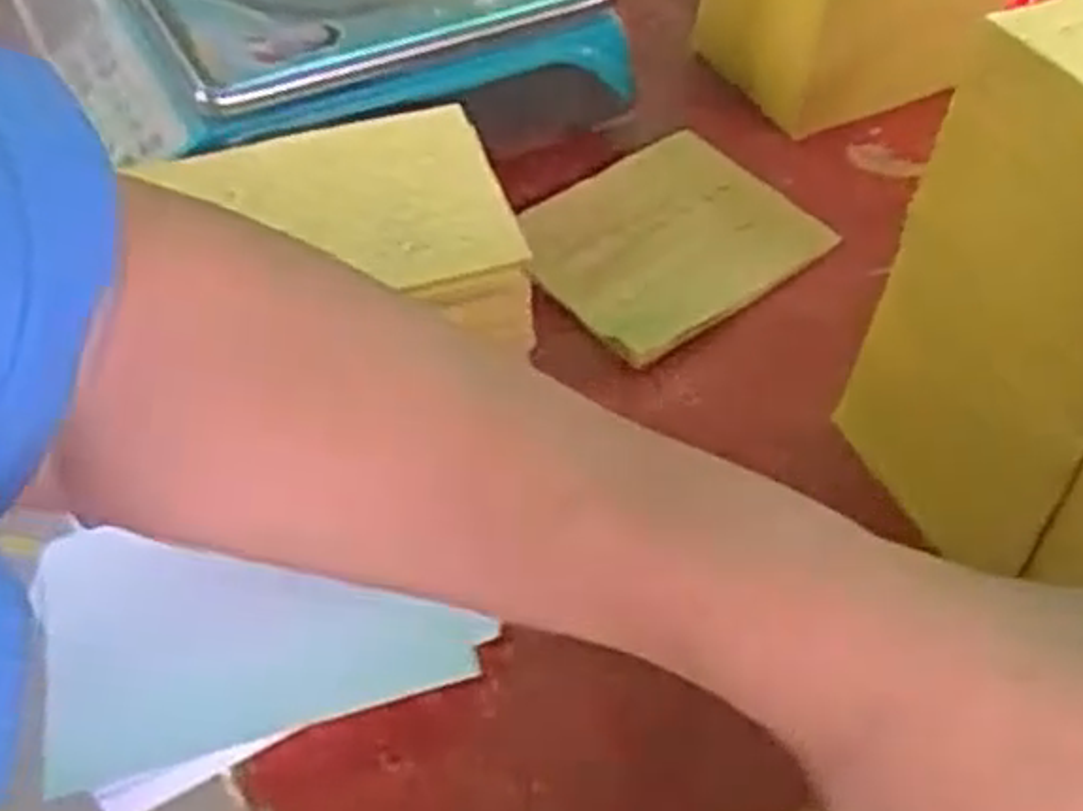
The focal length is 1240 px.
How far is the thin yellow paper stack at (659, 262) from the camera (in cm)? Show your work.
Edge pixels: (519, 218), (838, 242)
Physical size ~ 17.4 cm
Apparent size = sqrt((838 - 519)**2 + (242 - 218)**2) = 320 px
Depth = focal length * physical size / apparent size = 1240 * 17.4 / 320 = 67.4 cm
